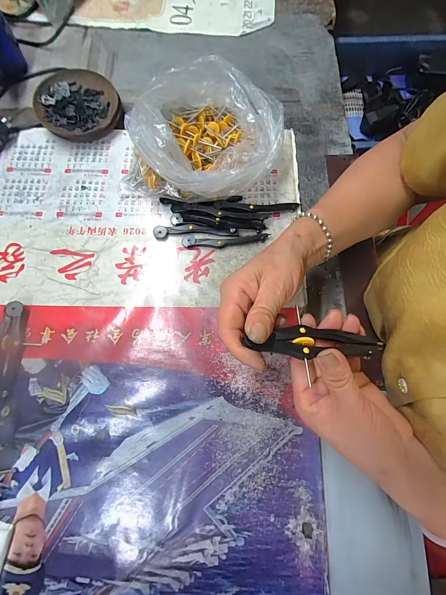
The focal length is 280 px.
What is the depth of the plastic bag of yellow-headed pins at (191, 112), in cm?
36.3
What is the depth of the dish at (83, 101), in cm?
41.7
